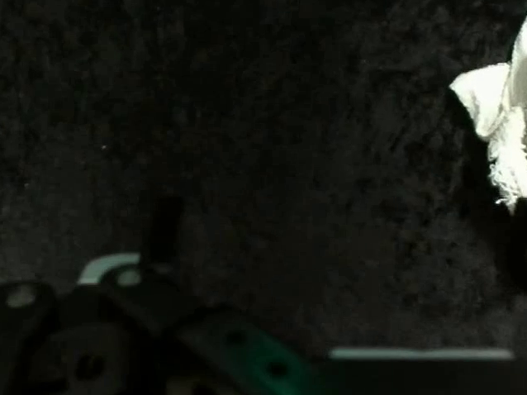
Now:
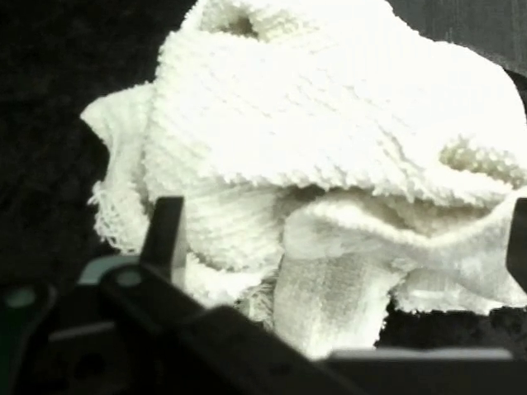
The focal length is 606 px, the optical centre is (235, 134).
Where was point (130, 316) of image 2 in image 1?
on the gripper
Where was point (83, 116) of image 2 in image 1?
[452, 87]
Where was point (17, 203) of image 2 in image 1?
[401, 148]
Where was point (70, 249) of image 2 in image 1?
[436, 188]
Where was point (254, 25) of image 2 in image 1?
out of view
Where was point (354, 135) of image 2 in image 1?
out of view
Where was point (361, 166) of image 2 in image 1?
out of view
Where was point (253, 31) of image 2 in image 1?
out of view
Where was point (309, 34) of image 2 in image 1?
out of view
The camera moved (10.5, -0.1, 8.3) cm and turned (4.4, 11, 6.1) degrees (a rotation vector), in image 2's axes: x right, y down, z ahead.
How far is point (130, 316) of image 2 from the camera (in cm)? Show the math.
Match in image 1: it moves with the camera, so can't triangulate
Depth by eye ≈ 10.4 cm
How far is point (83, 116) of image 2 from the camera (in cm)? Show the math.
Match in image 1: (452, 87)
Lens distortion: small
Corrected for the turn = (452, 87) rotated by (-4.4, -11, -6.1) degrees = (324, 119)
Shift in x = 324 - 83 = 241 px
Pixels from centre = 324 - 235 = 89 px
Depth = (focal length * move right - pixels from centre * move ahead) / shift = (606 * 10.5 - 89 * 8.3) / 241 = (6363 - 738.7) / 241 = 5624.3 / 241 = 23.3 cm
